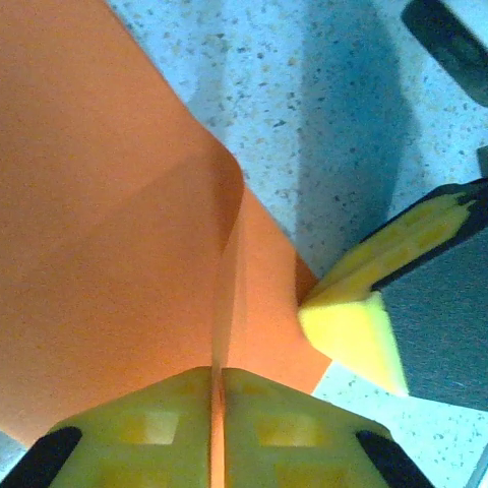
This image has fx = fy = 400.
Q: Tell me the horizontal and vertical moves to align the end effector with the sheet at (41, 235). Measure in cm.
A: Left 4.4 cm / up 3.0 cm.
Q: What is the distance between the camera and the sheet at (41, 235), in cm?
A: 9.8 cm.
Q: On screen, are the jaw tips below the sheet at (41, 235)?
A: Yes.
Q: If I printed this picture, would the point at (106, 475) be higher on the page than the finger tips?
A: No.
